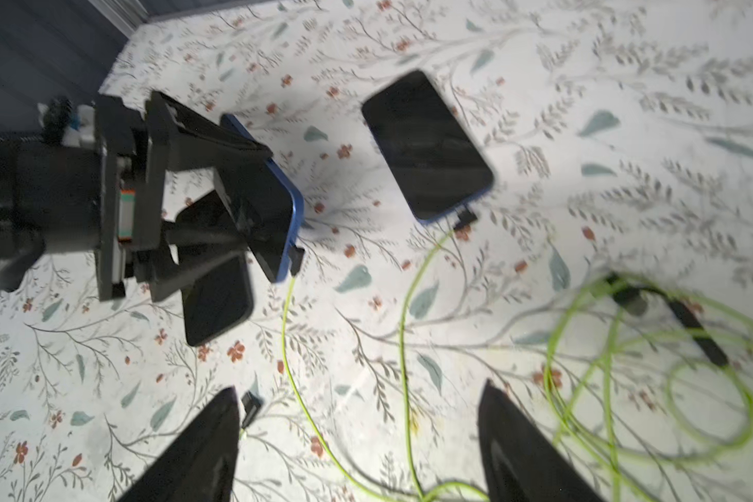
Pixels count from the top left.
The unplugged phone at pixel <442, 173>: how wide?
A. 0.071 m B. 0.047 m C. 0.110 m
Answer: A
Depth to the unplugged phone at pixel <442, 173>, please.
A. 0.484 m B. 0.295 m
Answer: B
